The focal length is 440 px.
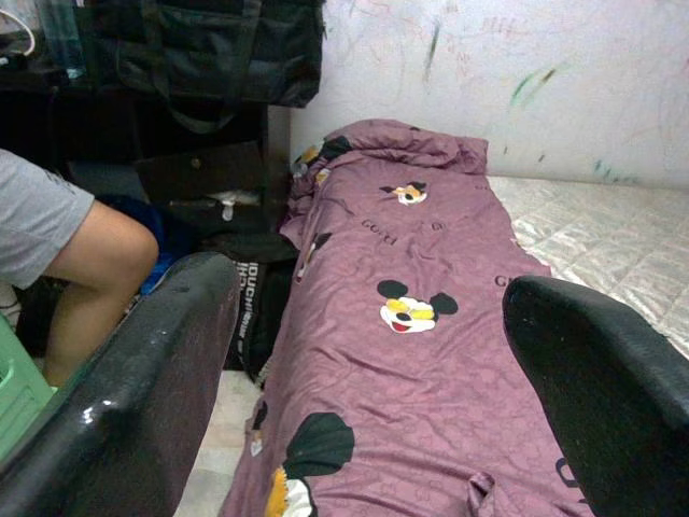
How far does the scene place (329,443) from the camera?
505mm

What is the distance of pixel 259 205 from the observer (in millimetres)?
1077

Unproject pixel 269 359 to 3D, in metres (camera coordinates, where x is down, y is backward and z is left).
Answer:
(0.246, -1.051, 0.186)

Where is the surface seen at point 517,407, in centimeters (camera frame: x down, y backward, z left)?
(19.5, -56.3, -22.1)

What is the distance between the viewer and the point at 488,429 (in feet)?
1.74

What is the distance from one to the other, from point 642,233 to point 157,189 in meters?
1.20

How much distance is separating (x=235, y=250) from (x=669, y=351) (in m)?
1.04

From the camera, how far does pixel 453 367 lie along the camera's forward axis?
24.31 inches

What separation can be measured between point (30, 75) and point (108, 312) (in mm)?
538

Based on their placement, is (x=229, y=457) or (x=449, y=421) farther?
(x=229, y=457)

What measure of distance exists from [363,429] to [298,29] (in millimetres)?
754

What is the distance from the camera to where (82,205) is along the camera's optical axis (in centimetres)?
72.5

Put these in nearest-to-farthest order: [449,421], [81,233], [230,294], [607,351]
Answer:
1. [607,351]
2. [230,294]
3. [449,421]
4. [81,233]

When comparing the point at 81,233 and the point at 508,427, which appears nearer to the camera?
the point at 508,427

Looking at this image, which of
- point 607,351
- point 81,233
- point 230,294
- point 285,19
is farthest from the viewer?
point 285,19

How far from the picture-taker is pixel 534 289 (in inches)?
3.58

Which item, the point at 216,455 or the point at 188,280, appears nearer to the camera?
the point at 188,280

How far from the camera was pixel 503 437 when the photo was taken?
52.0cm

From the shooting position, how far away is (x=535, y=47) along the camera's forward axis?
1.23 metres

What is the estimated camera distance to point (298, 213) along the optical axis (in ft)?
4.28

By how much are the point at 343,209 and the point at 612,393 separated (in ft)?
3.15

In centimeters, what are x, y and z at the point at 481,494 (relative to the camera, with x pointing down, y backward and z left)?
(22.4, -40.9, -12.7)

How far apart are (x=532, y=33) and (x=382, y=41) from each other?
0.42 meters
